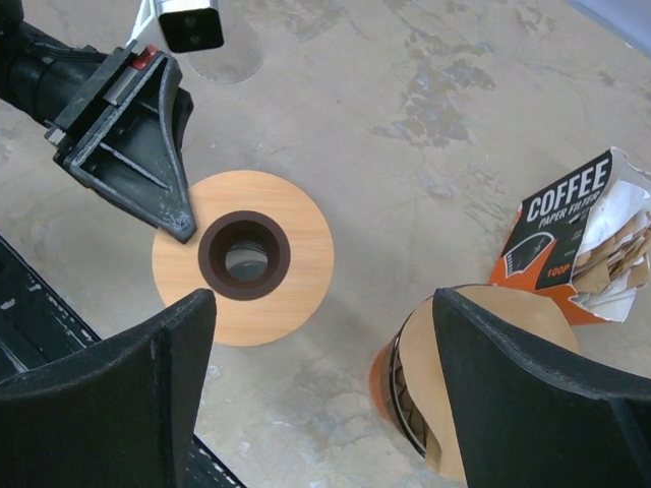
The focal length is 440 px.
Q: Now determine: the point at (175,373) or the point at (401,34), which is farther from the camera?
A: The point at (401,34), I'd say.
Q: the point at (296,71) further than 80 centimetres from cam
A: No
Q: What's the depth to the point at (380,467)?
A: I'd estimate 40.7 centimetres.
